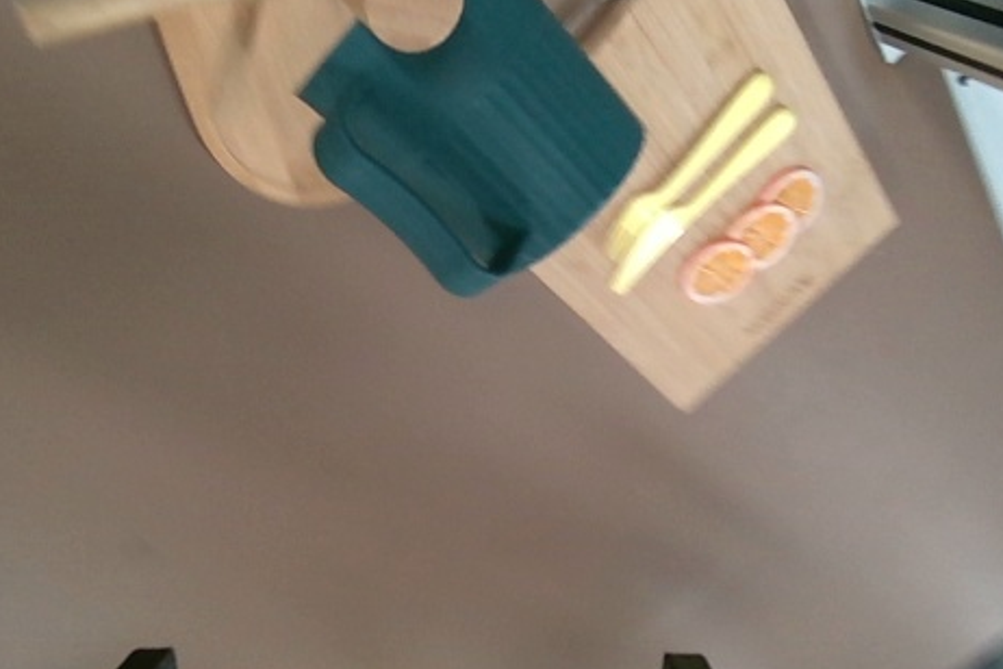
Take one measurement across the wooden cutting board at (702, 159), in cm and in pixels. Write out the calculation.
Actual size: about 23.9 cm
Endpoints: (556, 295), (813, 57)
Size in the image = sqrt((813 - 556)^2 + (295 - 57)^2) = 350 px
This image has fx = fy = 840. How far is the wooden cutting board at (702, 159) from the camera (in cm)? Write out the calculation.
Depth = focal length * actual size / size in the image = 840 * 23.9 / 350 = 57.4 cm
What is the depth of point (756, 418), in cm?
81.9
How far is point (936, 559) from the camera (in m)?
1.152
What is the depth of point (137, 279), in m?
0.514
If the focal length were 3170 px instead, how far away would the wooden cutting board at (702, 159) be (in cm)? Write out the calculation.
Depth = focal length * actual size / size in the image = 3170 * 23.9 / 350 = 216.5 cm
